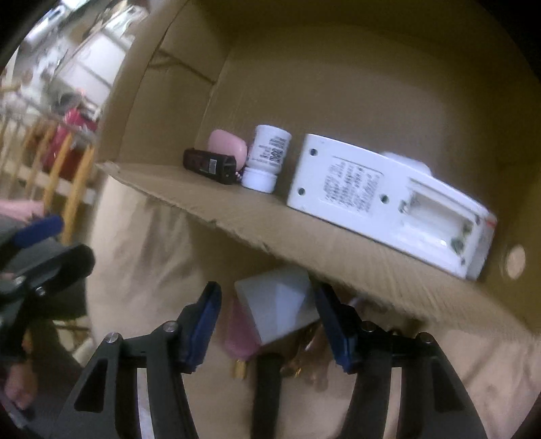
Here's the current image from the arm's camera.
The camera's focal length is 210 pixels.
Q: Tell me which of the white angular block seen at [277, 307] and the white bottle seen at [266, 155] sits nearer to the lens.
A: The white angular block.
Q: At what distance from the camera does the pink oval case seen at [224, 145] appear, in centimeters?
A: 14.4 centimeters.
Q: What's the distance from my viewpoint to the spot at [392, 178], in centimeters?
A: 9.1 centimeters.
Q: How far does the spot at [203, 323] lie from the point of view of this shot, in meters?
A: 0.082 meters.
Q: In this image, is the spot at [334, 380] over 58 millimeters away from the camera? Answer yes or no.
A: Yes.
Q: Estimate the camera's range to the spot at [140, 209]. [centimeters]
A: 19.0 centimeters.
